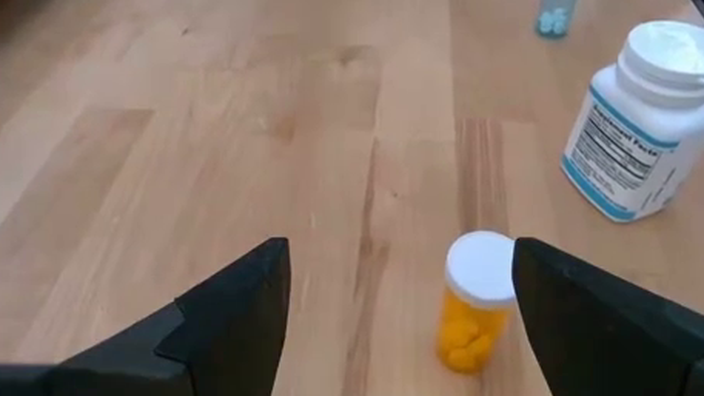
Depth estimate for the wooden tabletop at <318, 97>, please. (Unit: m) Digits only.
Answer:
0.314
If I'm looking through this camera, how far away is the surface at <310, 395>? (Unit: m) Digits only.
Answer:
0.194
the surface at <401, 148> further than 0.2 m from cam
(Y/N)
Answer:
Y
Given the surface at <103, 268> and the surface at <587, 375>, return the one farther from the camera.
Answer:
surface at <103, 268>
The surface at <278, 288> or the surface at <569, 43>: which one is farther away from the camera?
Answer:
surface at <569, 43>
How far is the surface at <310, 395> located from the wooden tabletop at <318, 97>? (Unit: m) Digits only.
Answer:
0.183
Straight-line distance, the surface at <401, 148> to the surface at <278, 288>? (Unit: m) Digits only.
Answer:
0.193
